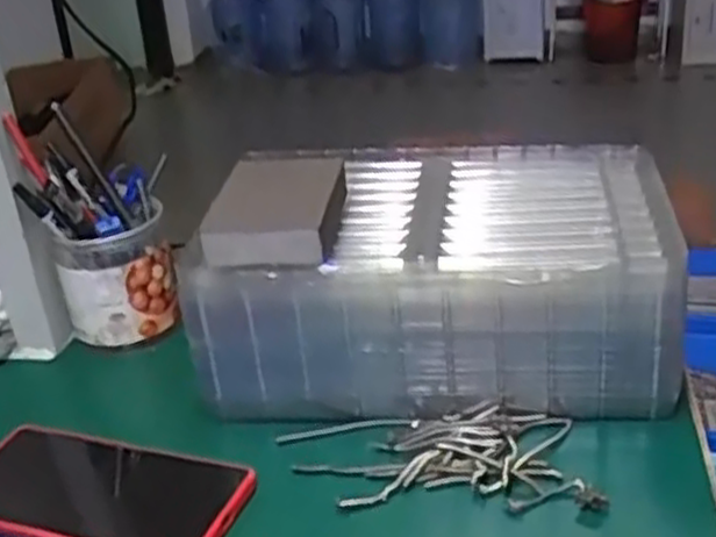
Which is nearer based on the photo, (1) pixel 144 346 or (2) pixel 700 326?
(1) pixel 144 346

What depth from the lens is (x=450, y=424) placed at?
1.678ft

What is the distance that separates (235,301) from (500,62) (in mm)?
2194

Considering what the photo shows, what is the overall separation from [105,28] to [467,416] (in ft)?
7.957

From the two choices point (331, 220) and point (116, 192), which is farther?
point (116, 192)

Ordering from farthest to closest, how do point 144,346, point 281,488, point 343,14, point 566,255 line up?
1. point 343,14
2. point 144,346
3. point 281,488
4. point 566,255

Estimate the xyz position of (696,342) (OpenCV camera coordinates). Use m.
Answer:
(0.569, 0.124, 1.507)

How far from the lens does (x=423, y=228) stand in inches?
20.13

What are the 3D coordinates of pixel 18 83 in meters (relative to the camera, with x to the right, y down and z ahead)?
(-0.798, -0.435, 2.115)

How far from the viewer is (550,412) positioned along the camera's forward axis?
515 mm

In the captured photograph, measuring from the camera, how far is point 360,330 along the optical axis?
1.629 ft

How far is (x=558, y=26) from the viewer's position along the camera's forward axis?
2398 millimetres

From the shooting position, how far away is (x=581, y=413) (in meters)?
0.513

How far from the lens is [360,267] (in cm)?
48.9

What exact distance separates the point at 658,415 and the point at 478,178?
181 mm

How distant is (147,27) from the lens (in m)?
2.657

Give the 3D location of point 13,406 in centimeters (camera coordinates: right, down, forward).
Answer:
(-23.4, 9.4, 61.2)

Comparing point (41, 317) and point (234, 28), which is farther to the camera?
point (234, 28)

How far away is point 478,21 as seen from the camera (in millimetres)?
2329

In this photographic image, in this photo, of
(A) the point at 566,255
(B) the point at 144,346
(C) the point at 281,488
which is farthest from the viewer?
(B) the point at 144,346

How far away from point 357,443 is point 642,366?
6.45 inches

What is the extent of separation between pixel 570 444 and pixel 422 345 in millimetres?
99

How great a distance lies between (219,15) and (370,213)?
7.294 feet
